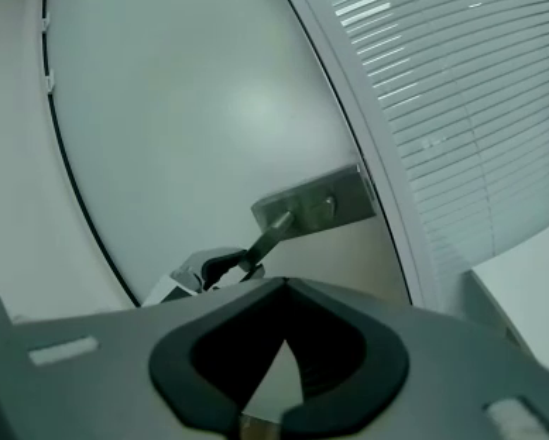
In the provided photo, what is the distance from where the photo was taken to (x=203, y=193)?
442 mm

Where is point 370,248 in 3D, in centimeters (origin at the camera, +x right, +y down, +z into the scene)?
(18.3, 6.0, 39.2)

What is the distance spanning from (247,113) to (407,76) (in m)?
0.276

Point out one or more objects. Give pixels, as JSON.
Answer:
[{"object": "door handle", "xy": [273, 233]}]

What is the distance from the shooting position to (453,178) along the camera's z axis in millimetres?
286

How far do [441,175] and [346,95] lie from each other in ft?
0.680

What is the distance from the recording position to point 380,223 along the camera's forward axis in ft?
1.206

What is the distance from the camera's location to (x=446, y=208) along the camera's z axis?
30.8 cm

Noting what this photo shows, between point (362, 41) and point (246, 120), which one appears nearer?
point (362, 41)

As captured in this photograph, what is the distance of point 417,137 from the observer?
275 millimetres

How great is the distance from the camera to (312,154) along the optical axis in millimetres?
350

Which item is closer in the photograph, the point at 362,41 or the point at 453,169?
the point at 362,41

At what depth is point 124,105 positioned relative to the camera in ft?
1.348

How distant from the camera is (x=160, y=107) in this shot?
1.277 ft

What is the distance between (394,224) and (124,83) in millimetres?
661

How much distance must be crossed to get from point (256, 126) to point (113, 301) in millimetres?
818

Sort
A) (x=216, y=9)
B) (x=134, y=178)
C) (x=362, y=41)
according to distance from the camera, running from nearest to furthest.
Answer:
(x=362, y=41)
(x=216, y=9)
(x=134, y=178)

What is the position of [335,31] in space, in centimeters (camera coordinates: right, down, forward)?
(9.1, -28.0, 23.5)
